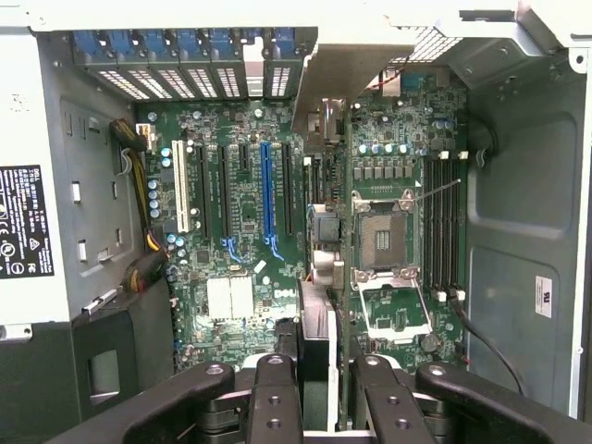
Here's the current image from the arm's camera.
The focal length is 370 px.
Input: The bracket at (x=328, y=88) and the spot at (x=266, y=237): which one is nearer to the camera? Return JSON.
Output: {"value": "bracket at (x=328, y=88)"}
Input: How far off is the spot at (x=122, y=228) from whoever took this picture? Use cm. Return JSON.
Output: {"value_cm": 30.7}
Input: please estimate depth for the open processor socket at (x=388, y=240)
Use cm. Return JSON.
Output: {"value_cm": 37.5}
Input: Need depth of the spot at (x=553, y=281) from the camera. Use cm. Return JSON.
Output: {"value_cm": 27.0}
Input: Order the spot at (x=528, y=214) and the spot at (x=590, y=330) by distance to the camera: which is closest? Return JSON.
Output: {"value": "spot at (x=590, y=330)"}
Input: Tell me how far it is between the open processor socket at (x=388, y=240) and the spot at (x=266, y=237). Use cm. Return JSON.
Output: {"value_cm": 12.5}
